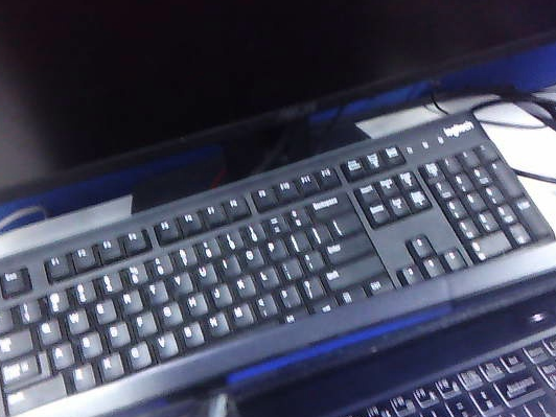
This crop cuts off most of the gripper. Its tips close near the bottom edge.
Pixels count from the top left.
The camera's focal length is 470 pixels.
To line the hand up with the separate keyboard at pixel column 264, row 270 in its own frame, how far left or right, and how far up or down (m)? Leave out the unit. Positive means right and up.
[0.009, -0.140]

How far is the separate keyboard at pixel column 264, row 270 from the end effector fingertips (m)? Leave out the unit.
0.271

